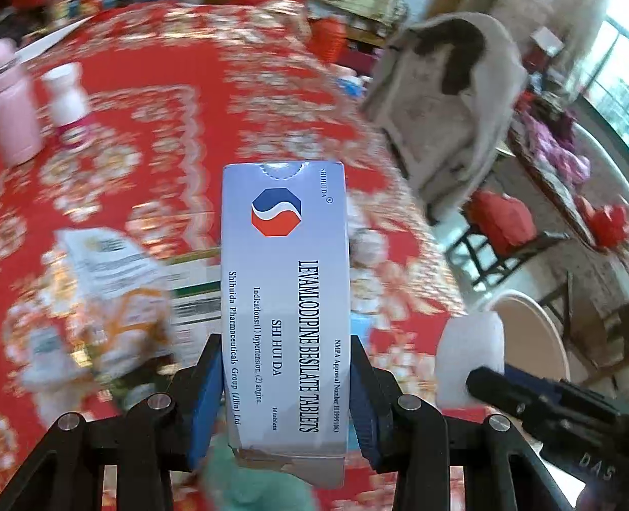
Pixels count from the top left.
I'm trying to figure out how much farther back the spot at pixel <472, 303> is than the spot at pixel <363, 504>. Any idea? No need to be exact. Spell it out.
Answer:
one hundred twenty-one centimetres
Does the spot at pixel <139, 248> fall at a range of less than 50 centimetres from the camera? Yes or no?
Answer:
yes
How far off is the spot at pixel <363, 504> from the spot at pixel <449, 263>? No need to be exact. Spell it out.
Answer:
one hundred forty-five centimetres
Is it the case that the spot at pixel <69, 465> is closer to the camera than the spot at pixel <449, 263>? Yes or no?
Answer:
yes
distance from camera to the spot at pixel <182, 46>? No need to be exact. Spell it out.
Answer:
fifty-one centimetres
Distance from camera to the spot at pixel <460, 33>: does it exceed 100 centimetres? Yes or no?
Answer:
no
